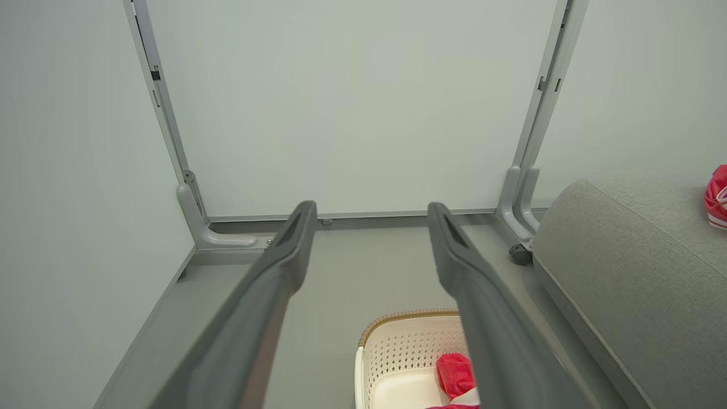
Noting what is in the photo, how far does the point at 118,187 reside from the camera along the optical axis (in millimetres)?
465

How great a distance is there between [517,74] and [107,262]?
3.203ft

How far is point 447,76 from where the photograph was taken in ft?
2.33

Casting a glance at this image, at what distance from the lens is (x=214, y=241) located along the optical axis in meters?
0.72

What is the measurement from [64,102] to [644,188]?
96.3 centimetres

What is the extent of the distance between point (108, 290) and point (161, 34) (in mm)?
538

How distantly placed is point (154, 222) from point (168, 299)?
0.24 metres

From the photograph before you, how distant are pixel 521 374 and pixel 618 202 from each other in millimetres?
630

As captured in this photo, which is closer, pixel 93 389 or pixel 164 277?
pixel 93 389

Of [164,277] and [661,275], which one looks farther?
[164,277]

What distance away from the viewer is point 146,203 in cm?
53.6

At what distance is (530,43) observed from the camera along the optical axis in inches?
27.25

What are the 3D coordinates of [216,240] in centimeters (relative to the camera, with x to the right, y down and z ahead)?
(-38.4, 11.7, 72.3)

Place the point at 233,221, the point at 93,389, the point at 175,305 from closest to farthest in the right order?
the point at 93,389 → the point at 175,305 → the point at 233,221

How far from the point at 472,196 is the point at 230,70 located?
2.529 ft

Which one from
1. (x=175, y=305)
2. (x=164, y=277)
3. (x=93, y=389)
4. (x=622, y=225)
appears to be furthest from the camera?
(x=175, y=305)

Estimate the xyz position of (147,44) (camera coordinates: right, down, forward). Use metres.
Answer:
(-0.478, -0.337, 0.592)

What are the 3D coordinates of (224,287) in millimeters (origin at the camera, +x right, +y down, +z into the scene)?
(-360, 237, 716)

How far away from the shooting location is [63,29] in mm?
352

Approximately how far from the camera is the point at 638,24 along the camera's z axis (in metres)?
0.68

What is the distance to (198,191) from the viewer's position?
784 mm

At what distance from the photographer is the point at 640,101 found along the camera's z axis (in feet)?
2.60
